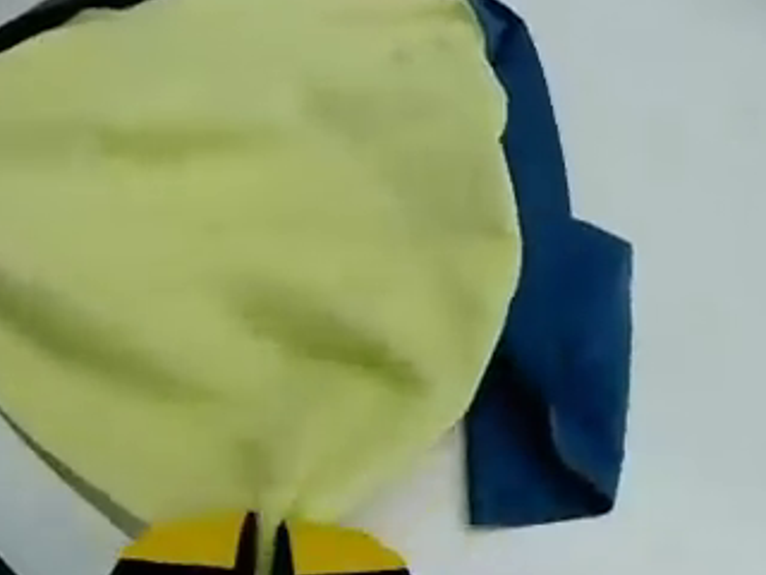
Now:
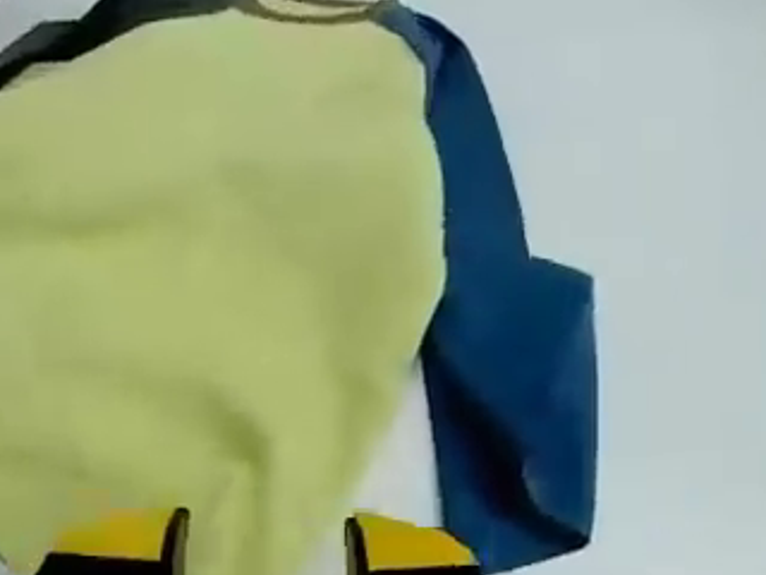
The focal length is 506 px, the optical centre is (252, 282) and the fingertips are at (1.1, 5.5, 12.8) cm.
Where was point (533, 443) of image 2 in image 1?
[563, 399]
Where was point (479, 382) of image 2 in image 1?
[516, 332]
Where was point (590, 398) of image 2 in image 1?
[622, 361]
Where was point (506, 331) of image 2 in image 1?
[544, 285]
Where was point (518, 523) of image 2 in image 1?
[544, 481]
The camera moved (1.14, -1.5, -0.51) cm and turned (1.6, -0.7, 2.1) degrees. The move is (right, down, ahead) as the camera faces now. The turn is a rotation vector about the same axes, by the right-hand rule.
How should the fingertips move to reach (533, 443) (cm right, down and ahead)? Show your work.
Same point in image 1: (563, 399)
Lens distortion: too large to triangulate
Depth ~ 15.5 cm
Right of the camera ~ 10.1 cm
Down from the camera ~ 5.8 cm
Offset = (right, down, depth) - fingertips = (10.1, 5.8, 15.5) - (1.1, 5.5, 12.8) = (9.0, 0.3, 2.7) cm
Would the fingertips close on that exact spot? no
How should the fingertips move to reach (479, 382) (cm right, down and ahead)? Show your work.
Same point in image 1: (516, 332)
Lens distortion: too large to triangulate
Depth ~ 17.1 cm
Right of the camera ~ 8.4 cm
Down from the camera ~ 3.7 cm
Offset = (right, down, depth) - fingertips = (8.4, 3.7, 17.1) - (1.1, 5.5, 12.8) = (7.3, -1.8, 4.3) cm
Would the fingertips close on that exact spot? no
